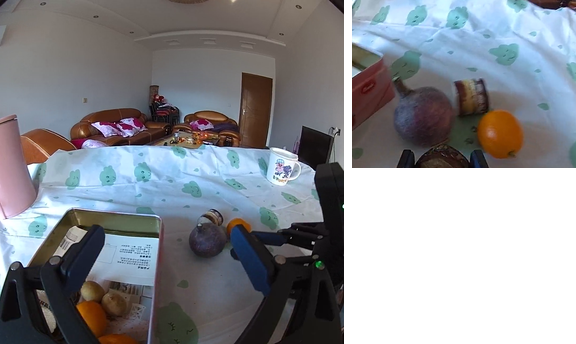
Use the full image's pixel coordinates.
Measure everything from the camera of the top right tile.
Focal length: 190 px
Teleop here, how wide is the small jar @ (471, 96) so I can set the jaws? 27 mm
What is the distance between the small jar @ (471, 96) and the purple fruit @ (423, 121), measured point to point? 53 mm
